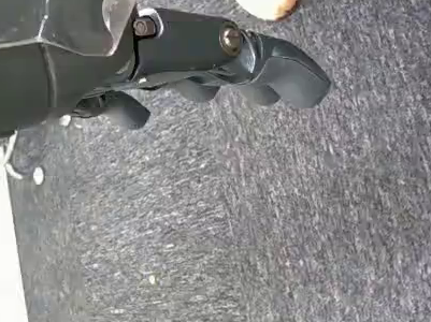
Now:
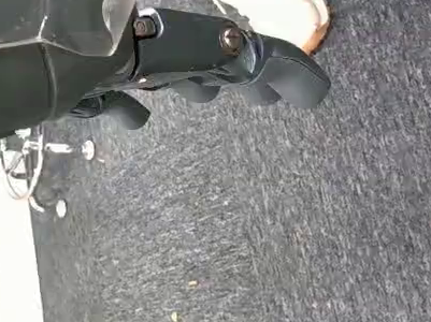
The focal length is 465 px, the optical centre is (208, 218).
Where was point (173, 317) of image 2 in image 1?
[151, 280]
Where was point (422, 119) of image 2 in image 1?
[393, 79]
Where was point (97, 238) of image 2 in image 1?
[75, 205]
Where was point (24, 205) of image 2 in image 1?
[0, 172]
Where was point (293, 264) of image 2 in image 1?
[268, 225]
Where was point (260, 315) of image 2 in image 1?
[235, 275]
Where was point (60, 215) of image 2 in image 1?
[38, 182]
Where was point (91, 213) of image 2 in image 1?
[69, 179]
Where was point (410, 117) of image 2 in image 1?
[381, 77]
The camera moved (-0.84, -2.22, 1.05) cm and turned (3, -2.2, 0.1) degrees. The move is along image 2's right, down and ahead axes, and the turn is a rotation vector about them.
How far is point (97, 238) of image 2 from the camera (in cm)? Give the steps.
Same point in image 1: (75, 205)
Lens distortion: small
With the camera's turn undone = (75, 205) rotated by (-3, 2.2, -0.1) degrees = (94, 230)
Parallax in y = 230 - 238 = -8 px, too small to triangulate
Depth by eye ≈ 103.9 cm
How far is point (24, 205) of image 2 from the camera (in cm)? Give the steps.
Same point in image 1: (0, 172)
Lens distortion: small
With the camera's turn undone = (0, 172) rotated by (-3, 2.2, -0.1) degrees = (22, 197)
Parallax in y = 197 - 205 = -8 px, too small to triangulate
Depth by eye ≈ 126.0 cm
